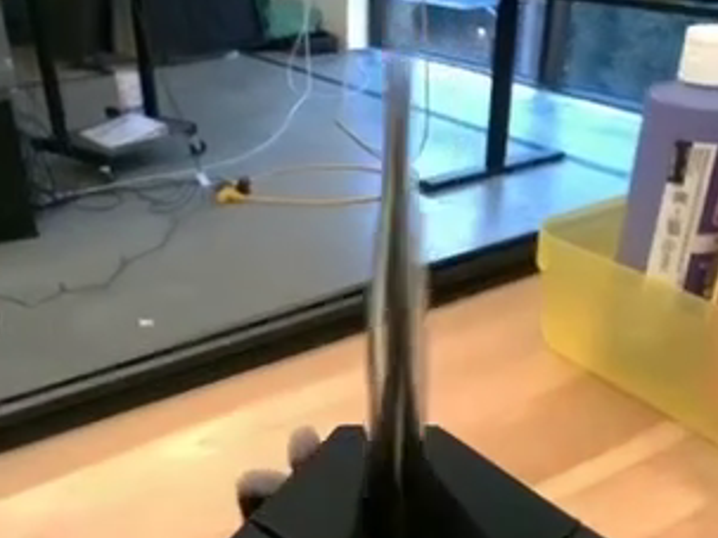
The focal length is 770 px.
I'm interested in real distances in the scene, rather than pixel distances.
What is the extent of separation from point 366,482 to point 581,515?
0.818ft

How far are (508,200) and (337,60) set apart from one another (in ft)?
8.216

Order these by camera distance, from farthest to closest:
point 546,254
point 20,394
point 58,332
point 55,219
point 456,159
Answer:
1. point 456,159
2. point 55,219
3. point 58,332
4. point 546,254
5. point 20,394

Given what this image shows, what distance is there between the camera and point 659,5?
2.066 meters

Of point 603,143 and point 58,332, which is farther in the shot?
point 603,143

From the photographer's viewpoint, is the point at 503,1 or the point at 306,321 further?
the point at 503,1

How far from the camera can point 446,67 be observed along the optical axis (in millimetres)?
4574

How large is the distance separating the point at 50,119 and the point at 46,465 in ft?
10.439

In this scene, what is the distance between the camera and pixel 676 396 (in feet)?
1.170

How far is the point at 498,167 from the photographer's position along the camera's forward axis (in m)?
3.226

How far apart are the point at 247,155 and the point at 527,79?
180.8 cm

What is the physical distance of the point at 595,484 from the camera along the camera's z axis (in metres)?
0.322

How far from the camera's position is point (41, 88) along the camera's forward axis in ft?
10.585

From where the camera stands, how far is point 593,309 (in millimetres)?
380

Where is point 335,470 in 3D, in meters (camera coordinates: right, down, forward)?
(-0.003, 0.023, 0.087)

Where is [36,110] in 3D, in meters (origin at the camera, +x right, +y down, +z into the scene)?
(-1.467, -0.718, 3.447)

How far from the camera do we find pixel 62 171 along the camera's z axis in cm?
313.7

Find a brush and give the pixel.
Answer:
(392,247)
